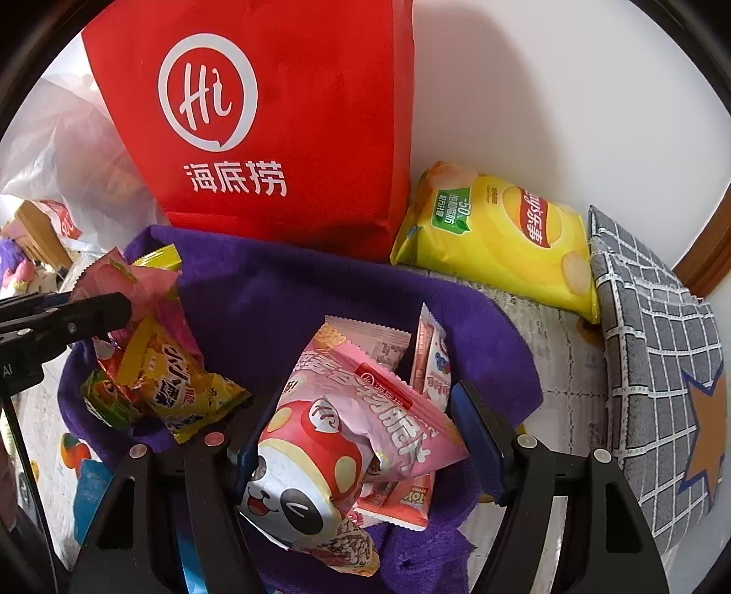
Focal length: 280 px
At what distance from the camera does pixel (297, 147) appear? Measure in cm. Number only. 12.9
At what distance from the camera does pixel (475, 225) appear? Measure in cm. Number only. 18.7
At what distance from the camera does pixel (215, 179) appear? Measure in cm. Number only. 16.1
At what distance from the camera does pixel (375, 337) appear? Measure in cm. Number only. 16.7
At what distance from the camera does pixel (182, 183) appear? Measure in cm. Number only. 17.0
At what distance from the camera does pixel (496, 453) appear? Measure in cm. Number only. 6.8
